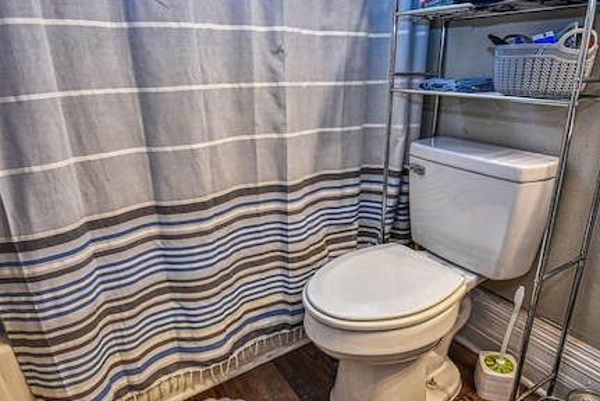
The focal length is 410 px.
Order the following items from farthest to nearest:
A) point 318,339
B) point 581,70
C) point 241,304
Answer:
point 241,304, point 318,339, point 581,70

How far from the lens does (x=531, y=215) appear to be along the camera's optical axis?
3.64 feet

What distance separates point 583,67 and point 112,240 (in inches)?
46.4

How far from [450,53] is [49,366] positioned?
1499 mm

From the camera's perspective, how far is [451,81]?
4.01 ft

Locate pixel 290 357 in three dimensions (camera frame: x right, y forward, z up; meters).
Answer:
(-0.04, 1.54, -0.59)

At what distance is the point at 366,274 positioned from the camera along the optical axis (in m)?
1.19

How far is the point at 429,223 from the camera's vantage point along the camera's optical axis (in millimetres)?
1336

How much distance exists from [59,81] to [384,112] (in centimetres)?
98

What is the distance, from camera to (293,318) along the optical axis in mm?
1462

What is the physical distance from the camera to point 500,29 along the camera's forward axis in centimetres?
122

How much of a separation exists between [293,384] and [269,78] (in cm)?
102

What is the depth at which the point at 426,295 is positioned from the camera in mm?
1090

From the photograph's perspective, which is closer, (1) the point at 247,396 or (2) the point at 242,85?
(2) the point at 242,85

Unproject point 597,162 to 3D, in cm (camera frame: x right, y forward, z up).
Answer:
(80, 109, 10)

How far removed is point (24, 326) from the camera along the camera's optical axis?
979mm

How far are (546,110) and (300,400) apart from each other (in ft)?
3.83

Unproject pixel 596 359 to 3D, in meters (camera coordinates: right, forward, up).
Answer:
(0.87, 1.19, -0.47)

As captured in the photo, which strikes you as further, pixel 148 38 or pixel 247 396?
pixel 247 396

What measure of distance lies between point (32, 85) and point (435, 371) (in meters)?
1.38

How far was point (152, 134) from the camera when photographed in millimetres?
1049

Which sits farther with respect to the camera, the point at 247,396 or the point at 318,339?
the point at 247,396

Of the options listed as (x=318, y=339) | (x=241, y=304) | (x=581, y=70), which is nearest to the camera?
(x=581, y=70)
